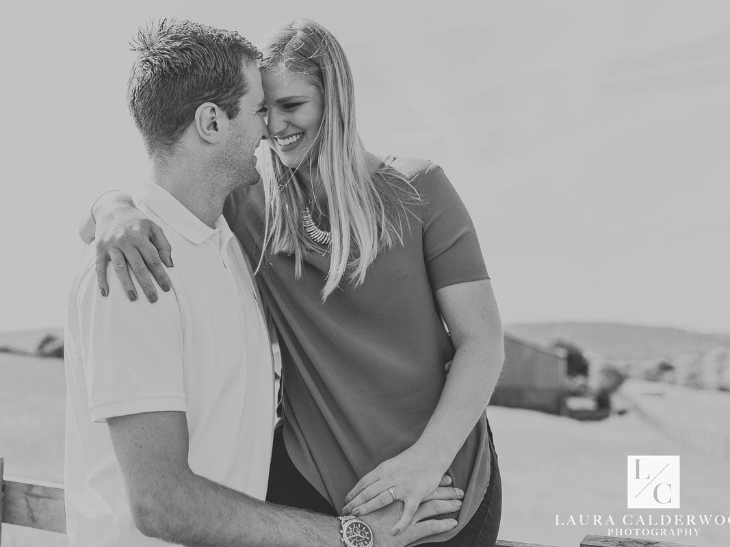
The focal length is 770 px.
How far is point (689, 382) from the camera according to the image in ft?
174

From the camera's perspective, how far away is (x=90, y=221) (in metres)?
2.06

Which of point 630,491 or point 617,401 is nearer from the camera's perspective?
point 630,491

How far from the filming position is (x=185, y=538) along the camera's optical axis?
5.18 ft

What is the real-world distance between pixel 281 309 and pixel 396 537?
67cm

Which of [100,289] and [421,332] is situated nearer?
[100,289]

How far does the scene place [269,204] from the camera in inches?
87.6

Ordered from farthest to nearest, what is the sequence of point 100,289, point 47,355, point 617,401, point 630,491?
point 617,401 → point 47,355 → point 630,491 → point 100,289

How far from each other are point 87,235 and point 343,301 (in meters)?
0.71

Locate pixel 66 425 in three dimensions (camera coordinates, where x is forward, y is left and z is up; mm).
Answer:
(1803, 706, -360)

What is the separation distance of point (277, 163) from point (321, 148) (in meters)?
0.21

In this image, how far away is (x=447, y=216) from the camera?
2081 millimetres

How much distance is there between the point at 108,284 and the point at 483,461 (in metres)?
1.12

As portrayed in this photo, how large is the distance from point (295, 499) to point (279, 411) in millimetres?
259

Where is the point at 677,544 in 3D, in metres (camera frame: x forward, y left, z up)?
(1.70, -0.69, -0.60)

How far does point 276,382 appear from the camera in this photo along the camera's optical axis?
2.14m

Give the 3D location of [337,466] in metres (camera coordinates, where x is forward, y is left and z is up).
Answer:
(2.02, 0.07, -0.51)

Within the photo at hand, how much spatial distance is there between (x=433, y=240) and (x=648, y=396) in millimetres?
55314

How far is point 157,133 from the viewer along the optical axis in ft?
6.15

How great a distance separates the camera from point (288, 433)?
6.97 ft

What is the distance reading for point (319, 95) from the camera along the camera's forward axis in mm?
2154

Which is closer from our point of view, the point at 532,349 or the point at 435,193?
the point at 435,193

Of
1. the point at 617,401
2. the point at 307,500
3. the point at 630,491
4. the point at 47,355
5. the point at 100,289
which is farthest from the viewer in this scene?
the point at 617,401
